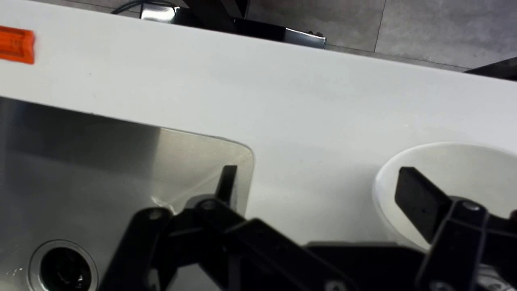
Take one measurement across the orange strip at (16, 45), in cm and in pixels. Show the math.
Physical span ≈ 2.8 cm
Edges: (14, 61), (19, 28)
Span in pixels = sqrt((19 - 14)^2 + (61 - 28)^2) = 33 px
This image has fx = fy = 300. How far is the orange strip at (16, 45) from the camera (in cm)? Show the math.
Distance = focal length * physical span / span in pixels = 300 * 2.8 / 33 = 25.5 cm
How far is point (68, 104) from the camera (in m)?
0.261
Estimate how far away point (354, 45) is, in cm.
111.7
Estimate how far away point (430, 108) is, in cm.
23.3
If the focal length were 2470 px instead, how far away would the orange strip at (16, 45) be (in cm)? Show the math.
Distance = focal length * physical span / span in pixels = 2470 * 2.8 / 33 = 209.6 cm
